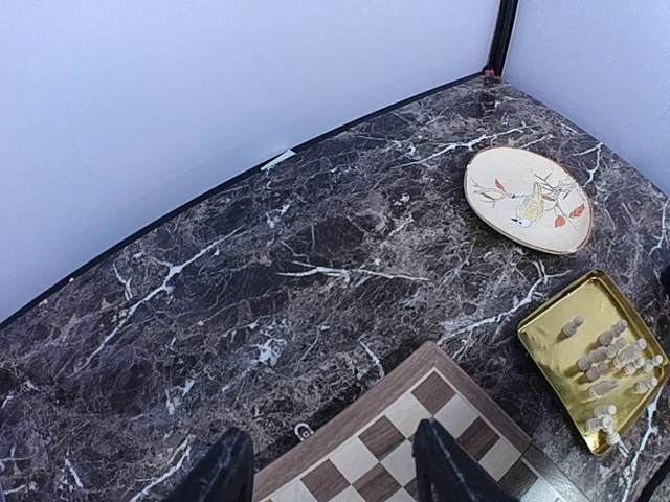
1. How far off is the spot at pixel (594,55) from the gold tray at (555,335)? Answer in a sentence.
Going straight from the gold tray at (555,335) to the spot at pixel (594,55) covers 59.8 centimeters.
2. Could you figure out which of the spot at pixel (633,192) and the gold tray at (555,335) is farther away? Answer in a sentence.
Checking the spot at pixel (633,192) against the gold tray at (555,335), the farther from the camera turns out to be the spot at pixel (633,192).
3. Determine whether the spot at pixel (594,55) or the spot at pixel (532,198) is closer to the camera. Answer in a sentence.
Depth-wise, of the spot at pixel (594,55) and the spot at pixel (532,198), the nearer is the spot at pixel (532,198).
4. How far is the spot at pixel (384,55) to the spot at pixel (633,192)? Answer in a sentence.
The estimated distance from the spot at pixel (633,192) to the spot at pixel (384,55) is 49.8 centimeters.
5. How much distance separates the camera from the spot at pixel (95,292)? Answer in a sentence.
From the lens, the spot at pixel (95,292) is about 40.2 centimeters away.
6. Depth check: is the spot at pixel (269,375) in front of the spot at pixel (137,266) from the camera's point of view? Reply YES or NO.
YES
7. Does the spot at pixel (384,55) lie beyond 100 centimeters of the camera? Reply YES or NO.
NO
